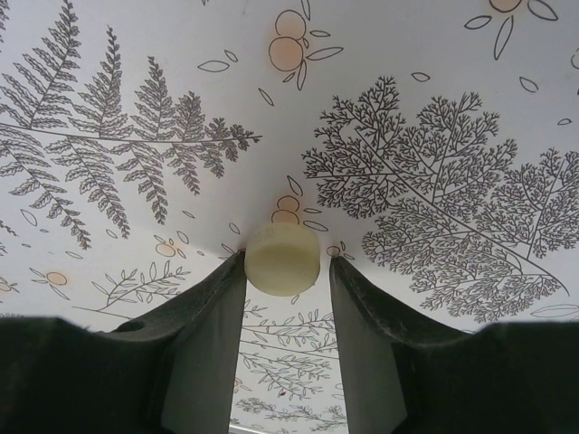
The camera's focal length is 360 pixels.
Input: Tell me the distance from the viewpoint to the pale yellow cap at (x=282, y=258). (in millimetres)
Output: 138 millimetres
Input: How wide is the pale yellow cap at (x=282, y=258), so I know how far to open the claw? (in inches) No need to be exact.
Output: 1 inch
